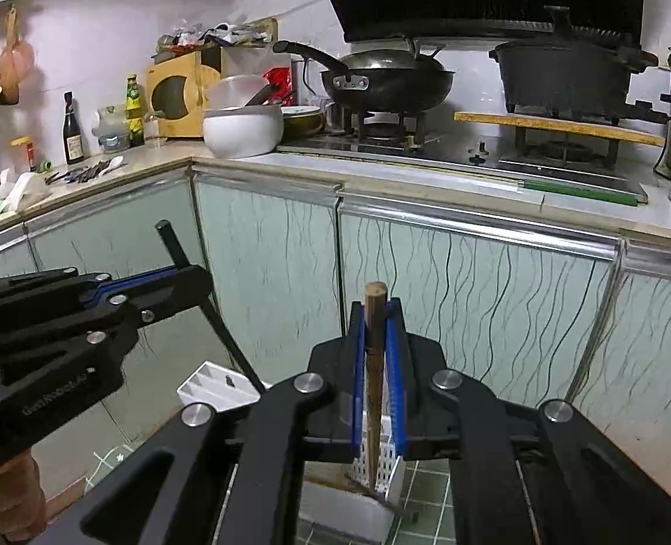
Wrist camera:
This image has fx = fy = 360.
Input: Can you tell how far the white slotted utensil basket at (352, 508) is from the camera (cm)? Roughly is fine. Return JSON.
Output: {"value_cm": 28}
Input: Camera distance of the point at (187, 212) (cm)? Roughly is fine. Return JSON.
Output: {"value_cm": 86}
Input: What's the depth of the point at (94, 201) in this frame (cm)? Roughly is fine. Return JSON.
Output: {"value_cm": 64}
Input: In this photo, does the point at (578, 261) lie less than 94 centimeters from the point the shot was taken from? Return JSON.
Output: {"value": true}
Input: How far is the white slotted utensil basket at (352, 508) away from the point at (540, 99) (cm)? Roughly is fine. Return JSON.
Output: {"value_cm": 68}
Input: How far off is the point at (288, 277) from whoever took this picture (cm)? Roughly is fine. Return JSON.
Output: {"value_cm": 76}
